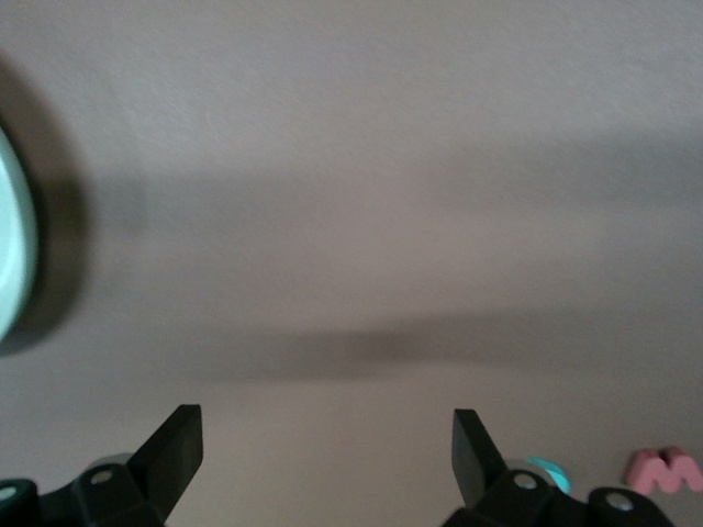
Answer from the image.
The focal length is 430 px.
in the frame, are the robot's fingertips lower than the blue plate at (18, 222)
Yes.
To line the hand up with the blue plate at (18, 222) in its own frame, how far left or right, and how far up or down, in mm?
You'd move 152 mm left and 81 mm up.
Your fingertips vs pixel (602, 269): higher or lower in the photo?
The fingertips are lower in the photo.
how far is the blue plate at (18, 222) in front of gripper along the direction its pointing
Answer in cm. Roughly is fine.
Estimated 5 cm.
